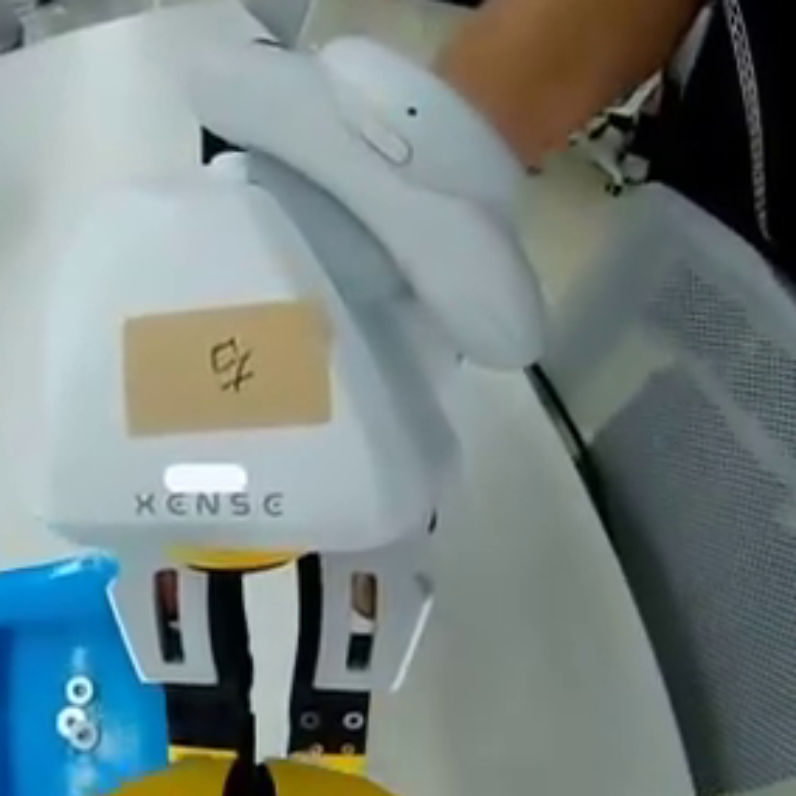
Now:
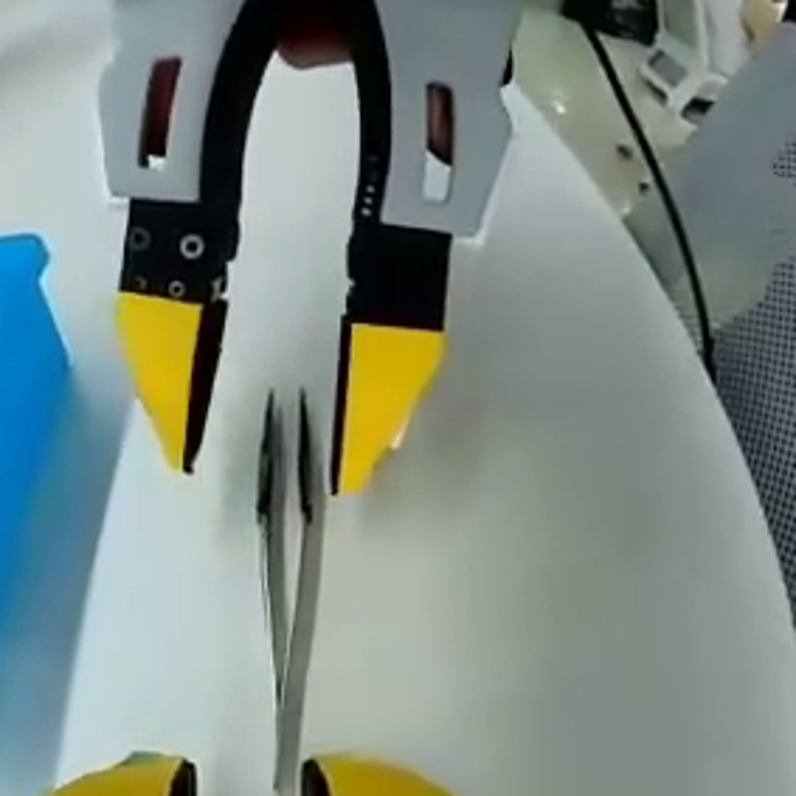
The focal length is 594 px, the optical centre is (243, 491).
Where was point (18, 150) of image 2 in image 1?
[16, 374]
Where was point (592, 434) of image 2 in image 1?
[508, 586]
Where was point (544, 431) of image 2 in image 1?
[477, 594]
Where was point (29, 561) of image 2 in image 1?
hidden
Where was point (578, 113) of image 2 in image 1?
hidden
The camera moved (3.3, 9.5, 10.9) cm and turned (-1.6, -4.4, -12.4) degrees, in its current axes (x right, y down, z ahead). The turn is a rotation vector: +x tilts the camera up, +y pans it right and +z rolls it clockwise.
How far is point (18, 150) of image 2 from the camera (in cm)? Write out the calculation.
Same point in image 1: (16, 374)
Lens distortion: too large to triangulate
Depth ≈ 33.1 cm
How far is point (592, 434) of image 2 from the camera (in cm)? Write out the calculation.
Same point in image 1: (508, 586)
Lens distortion: too large to triangulate
Depth ≈ 17.7 cm
